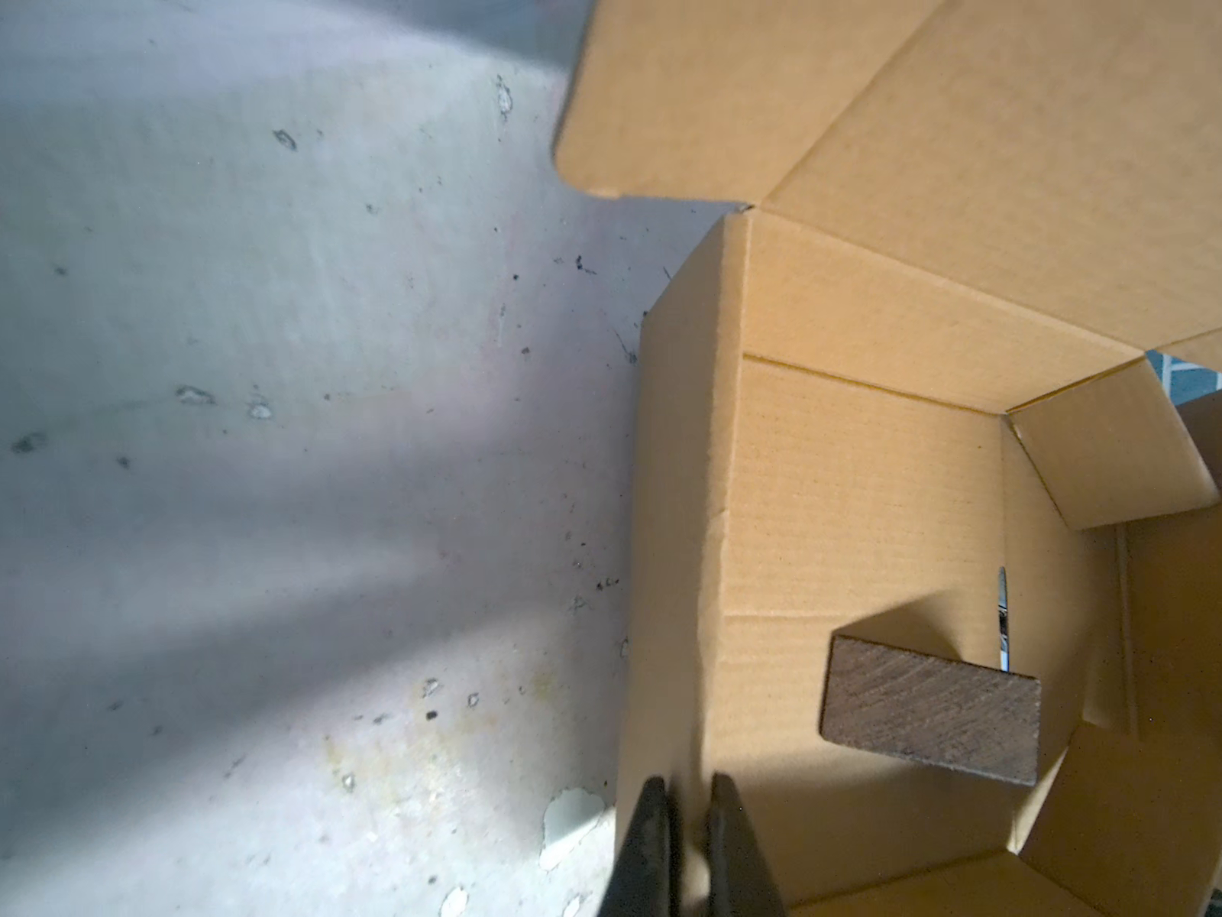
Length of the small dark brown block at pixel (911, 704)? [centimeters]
7.2
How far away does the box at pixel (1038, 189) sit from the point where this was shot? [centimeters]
7.9
